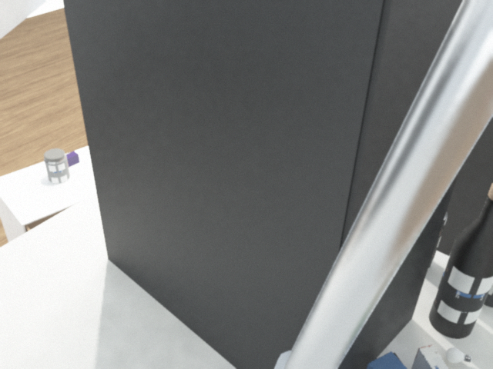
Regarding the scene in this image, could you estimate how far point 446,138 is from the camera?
37.6 cm

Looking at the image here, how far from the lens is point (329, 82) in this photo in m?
0.490

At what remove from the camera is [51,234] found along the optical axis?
1120 mm

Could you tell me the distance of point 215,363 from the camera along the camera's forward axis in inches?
34.59

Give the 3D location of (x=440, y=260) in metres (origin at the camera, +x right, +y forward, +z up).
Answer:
(0.395, 1.088, -0.156)

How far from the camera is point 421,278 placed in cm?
88.7

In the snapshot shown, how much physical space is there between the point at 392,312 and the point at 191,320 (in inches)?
13.15

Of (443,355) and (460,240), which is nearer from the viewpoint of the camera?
(460,240)

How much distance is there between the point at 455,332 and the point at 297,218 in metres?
0.491

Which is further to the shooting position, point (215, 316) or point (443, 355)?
point (443, 355)

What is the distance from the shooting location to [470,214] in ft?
4.613

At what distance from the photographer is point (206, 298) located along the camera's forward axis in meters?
0.842

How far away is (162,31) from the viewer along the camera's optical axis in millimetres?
631

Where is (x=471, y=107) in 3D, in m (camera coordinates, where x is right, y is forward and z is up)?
(0.151, 0.359, 0.052)

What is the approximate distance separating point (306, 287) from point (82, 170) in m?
1.579

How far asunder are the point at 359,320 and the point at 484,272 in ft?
1.352

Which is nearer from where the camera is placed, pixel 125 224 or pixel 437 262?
pixel 125 224
